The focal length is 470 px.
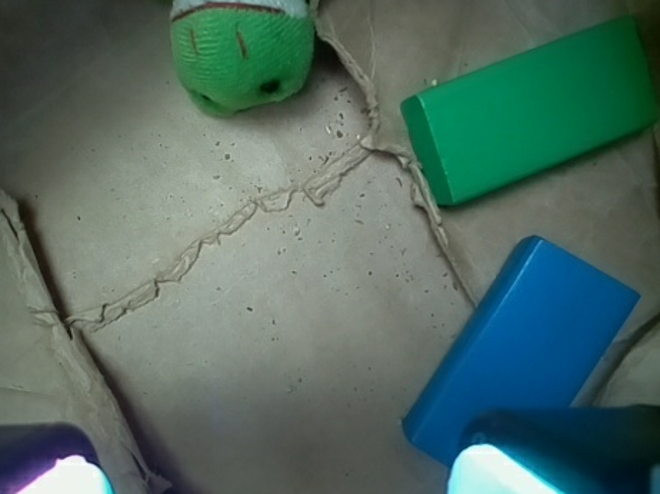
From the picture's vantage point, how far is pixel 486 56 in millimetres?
160

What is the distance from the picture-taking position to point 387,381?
0.148 m

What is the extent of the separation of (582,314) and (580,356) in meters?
0.012

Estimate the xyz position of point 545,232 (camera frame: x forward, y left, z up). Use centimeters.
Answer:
(15.8, -6.8, 0.5)

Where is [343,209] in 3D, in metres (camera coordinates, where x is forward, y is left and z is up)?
(0.156, -0.004, 0.012)

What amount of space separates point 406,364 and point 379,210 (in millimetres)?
50

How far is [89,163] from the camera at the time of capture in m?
0.148

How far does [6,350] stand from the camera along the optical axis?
0.133 metres

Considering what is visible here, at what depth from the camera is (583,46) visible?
14.3cm

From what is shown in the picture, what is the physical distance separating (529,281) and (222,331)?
0.298 feet

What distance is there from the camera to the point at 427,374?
0.492ft

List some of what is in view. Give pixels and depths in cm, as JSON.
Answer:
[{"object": "green plush toy", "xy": [243, 29], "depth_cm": 11.8}, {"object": "blue block", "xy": [526, 343], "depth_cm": 13.7}, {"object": "green rectangular block", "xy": [533, 110], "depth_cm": 14.2}]

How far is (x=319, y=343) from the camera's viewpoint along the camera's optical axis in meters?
0.147

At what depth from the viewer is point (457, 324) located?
0.154 meters

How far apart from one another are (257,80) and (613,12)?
112mm
